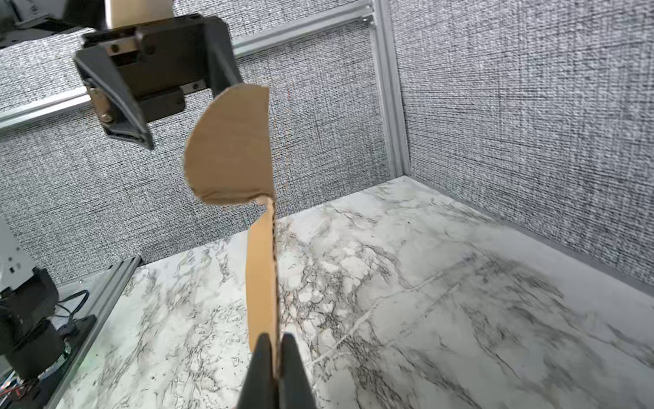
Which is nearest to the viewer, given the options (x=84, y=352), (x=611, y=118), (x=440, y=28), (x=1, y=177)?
(x=611, y=118)

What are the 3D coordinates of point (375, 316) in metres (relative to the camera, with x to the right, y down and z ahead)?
(0.060, 0.138, 0.412)

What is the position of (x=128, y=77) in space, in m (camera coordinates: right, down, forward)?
(-0.154, -0.092, 0.201)

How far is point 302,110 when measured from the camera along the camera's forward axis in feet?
2.474

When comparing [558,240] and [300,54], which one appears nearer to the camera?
[558,240]

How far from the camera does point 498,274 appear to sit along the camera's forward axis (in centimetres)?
43.9

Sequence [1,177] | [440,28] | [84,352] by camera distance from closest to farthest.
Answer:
[84,352]
[440,28]
[1,177]

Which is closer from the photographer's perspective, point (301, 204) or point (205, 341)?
point (205, 341)

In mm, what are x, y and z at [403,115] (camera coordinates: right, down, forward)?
(190, -215, 780)

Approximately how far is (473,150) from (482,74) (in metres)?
0.127

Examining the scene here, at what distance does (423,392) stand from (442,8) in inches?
22.07

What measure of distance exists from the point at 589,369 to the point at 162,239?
0.821 metres

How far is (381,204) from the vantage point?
692mm

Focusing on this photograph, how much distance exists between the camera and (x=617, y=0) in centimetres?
32.5

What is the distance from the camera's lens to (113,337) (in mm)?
481

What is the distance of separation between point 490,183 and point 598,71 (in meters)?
0.225

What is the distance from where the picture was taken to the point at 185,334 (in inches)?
17.80

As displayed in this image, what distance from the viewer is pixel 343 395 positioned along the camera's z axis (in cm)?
32.6

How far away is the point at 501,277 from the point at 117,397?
0.537 m

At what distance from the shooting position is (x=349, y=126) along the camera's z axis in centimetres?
79.9

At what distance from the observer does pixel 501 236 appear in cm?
51.0

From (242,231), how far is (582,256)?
0.618 m

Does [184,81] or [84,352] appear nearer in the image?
[184,81]
